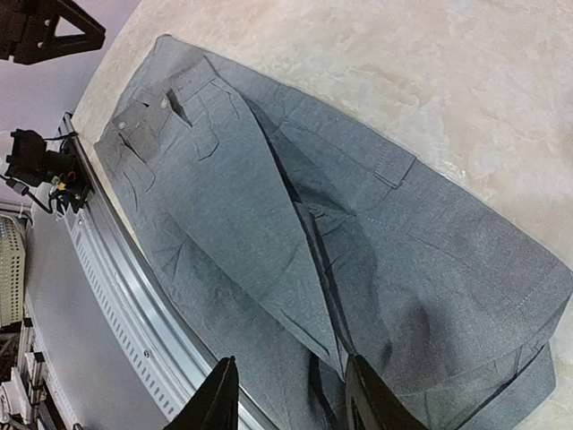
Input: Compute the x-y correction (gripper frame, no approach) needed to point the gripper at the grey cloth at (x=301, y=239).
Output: 0.010 meters to the right; 0.032 meters down.
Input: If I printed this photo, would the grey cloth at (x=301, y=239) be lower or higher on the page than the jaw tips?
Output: Higher.
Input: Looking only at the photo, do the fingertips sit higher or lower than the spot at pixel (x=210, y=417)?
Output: Higher.
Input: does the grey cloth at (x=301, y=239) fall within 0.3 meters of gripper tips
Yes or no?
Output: Yes.
